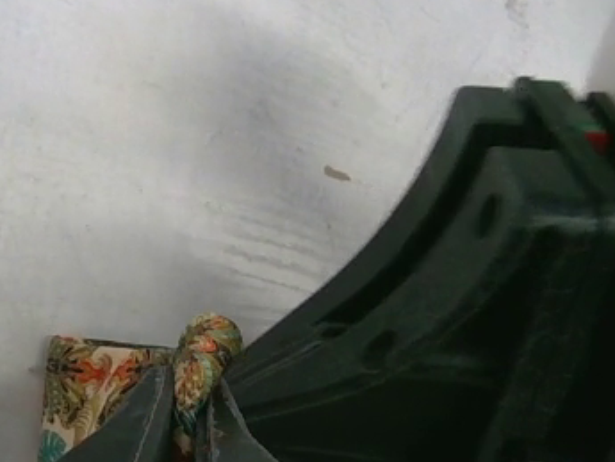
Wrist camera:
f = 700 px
1. what is distance of point (446, 416) to the camera
(Unit: millimeters) Roughly is fine. Leave out the unit.
146
2. What is the true 3D distance from the fabric at (90, 382) to point (478, 115)? (Unit: millimeters) Roughly is fine. Leave out the unit.
102
3. Which is the closer of the two, the fabric at (90, 382) or point (539, 207)?
point (539, 207)
4. How far back from the lens is point (131, 207)? (Unit: millimeters) Roughly is fine. Leave out the unit.
196
5. Looking at this photo, what's the depth of point (441, 304)? (Unit: millimeters) Roughly is fine. Leave out the unit.
128
6. Tell me the distance from the viewpoint to point (393, 446). (Unit: millimeters) Roughly is fine. Leave out the unit.
153
